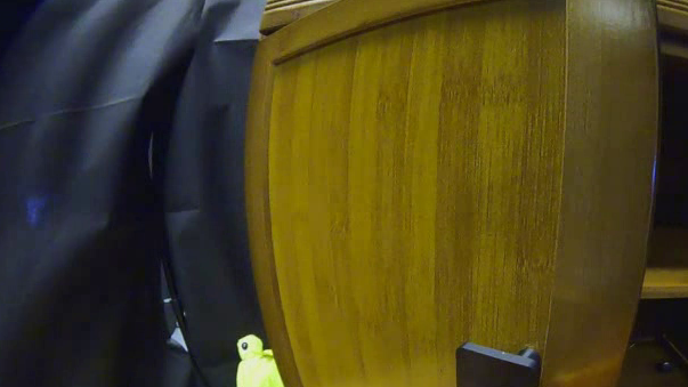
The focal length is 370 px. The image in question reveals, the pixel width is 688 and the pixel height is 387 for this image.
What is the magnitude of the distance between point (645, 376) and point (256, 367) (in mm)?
574

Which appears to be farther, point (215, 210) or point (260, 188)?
point (215, 210)

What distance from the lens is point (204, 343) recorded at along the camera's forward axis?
667 millimetres

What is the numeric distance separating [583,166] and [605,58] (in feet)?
0.149

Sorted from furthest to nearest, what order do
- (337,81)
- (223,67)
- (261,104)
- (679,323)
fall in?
1. (223,67)
2. (679,323)
3. (261,104)
4. (337,81)

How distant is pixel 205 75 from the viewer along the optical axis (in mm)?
654

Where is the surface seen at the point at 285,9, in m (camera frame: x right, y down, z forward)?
(-0.063, -0.165, 0.262)

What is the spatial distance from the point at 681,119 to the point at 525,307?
19.12 inches

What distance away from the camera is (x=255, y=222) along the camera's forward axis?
0.937 ft

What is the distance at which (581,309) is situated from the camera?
108 mm

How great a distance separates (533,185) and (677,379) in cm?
54.0

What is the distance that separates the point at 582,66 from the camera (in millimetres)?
100

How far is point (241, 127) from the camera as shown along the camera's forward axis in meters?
0.674

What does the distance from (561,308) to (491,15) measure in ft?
0.457

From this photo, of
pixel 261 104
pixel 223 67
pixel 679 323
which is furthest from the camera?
pixel 223 67

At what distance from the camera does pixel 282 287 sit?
27.3 centimetres

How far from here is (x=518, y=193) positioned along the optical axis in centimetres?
12.6

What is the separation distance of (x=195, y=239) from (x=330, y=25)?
1.848 feet

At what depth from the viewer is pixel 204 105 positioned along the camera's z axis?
0.654 meters

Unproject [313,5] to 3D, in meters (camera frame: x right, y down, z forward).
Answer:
(-0.040, -0.163, 0.253)

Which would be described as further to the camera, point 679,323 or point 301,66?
point 679,323

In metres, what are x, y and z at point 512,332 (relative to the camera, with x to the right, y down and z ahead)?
(0.068, 0.067, 0.131)

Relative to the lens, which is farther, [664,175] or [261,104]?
[664,175]
